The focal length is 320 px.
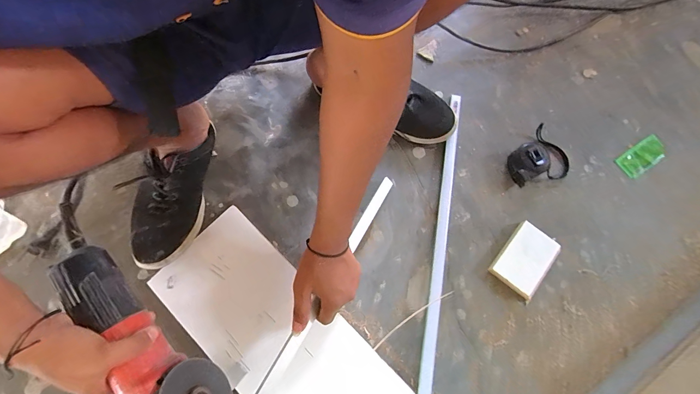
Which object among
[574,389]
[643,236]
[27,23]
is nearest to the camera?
[27,23]

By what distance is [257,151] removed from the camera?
571 millimetres

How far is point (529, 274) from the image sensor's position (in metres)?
0.480

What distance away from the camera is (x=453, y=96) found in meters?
0.591

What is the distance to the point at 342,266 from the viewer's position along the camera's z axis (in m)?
0.422

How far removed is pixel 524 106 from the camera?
0.591 m

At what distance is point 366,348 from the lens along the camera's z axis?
0.465m

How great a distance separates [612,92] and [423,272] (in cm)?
50.5

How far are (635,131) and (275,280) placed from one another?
2.125ft

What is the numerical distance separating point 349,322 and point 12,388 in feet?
1.606

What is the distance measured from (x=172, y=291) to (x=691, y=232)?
0.809m

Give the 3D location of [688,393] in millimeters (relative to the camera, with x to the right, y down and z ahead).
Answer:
(411, 238, 389)

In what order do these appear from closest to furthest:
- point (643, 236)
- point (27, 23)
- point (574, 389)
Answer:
point (27, 23) < point (574, 389) < point (643, 236)

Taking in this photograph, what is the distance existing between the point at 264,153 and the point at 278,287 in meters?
0.233

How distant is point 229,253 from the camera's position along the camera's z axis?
19.65 inches

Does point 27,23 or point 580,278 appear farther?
point 580,278

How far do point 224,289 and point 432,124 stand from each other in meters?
0.425

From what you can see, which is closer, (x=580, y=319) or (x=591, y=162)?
(x=580, y=319)

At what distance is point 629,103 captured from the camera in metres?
0.604

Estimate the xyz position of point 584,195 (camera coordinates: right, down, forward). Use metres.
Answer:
(0.384, -0.002, 0.526)

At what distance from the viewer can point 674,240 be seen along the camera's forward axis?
50.6cm

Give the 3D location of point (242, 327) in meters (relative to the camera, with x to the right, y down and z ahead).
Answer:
(-0.157, 0.191, 0.471)

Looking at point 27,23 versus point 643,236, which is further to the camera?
point 643,236
